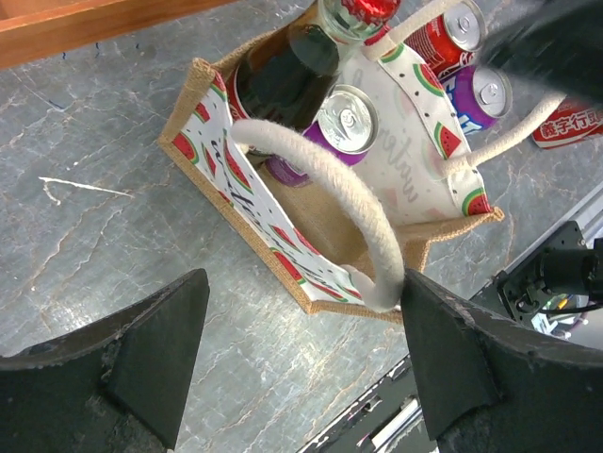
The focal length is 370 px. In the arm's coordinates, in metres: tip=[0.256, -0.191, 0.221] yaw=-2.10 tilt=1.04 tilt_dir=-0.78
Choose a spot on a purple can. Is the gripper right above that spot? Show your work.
Purple can: pixel (478, 92)
Where the gripper would land: (213, 269)
Error right in the picture ≈ 0.221 m
Error up in the picture ≈ 0.164 m
Picture right, in the arm's axes = (cos(yaw), sin(yaw)) = (cos(-2.10), sin(-2.10)) = (-0.505, -0.863)
Picture up, in the arm's axes = (-sin(yaw), cos(yaw)) = (0.863, -0.505)
Move = error right × picture right + error up × picture up = 0.221 × (-0.505, -0.863) + 0.164 × (0.863, -0.505) = (0.030, -0.274) m
New position = tip + move = (0.256, -0.191) + (0.030, -0.274) = (0.286, -0.465) m
Distance to move = √(0.030² + (-0.274)²) = 0.276 m
Lined up (within 0.02 m)? 0.276 ≥ 0.02, so no
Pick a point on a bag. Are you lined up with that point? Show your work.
Bag: pixel (342, 228)
Where the gripper would land: (213, 269)
Error right in the picture ≈ 0.135 m
Error up in the picture ≈ 0.043 m
Picture right, in the arm's axes = (cos(yaw), sin(yaw)) = (cos(-2.10), sin(-2.10)) = (-0.505, -0.863)
Picture up, in the arm's axes = (-sin(yaw), cos(yaw)) = (0.863, -0.505)
Move = error right × picture right + error up × picture up = 0.135 × (-0.505, -0.863) + 0.043 × (0.863, -0.505) = (-0.031, -0.138) m
New position = tip + move = (0.256, -0.191) + (-0.031, -0.138) = (0.225, -0.329) m
Distance to move = √((-0.031)² + (-0.138)²) = 0.141 m
Lined up (within 0.02 m)? 0.141 ≥ 0.02, so no
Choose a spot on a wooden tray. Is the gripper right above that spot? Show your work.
Wooden tray: pixel (39, 28)
Where the gripper would land: (213, 269)
Error right in the picture ≈ -0.135 m
Error up in the picture ≈ 0.172 m
Picture right, in the arm's axes = (cos(yaw), sin(yaw)) = (cos(-2.10), sin(-2.10)) = (-0.505, -0.863)
Picture up, in the arm's axes = (-sin(yaw), cos(yaw)) = (0.863, -0.505)
Move = error right × picture right + error up × picture up = -0.135 × (-0.505, -0.863) + 0.172 × (0.863, -0.505) = (0.217, 0.030) m
New position = tip + move = (0.256, -0.191) + (0.217, 0.030) = (0.473, -0.161) m
Distance to move = √(0.217² + 0.030²) = 0.219 m
Lined up (within 0.02 m)? 0.219 ≥ 0.02, so no
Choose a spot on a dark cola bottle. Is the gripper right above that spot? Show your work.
Dark cola bottle: pixel (281, 82)
Where the gripper would land: (213, 269)
Error right in the picture ≈ 0.002 m
Error up in the picture ≈ 0.097 m
Picture right, in the arm's axes = (cos(yaw), sin(yaw)) = (cos(-2.10), sin(-2.10)) = (-0.505, -0.863)
Picture up, in the arm's axes = (-sin(yaw), cos(yaw)) = (0.863, -0.505)
Move = error right × picture right + error up × picture up = 0.002 × (-0.505, -0.863) + 0.097 × (0.863, -0.505) = (0.083, -0.051) m
New position = tip + move = (0.256, -0.191) + (0.083, -0.051) = (0.339, -0.242) m
Distance to move = √(0.083² + (-0.051)²) = 0.097 m
Lined up (within 0.02 m)? 0.097 ≥ 0.02, so no
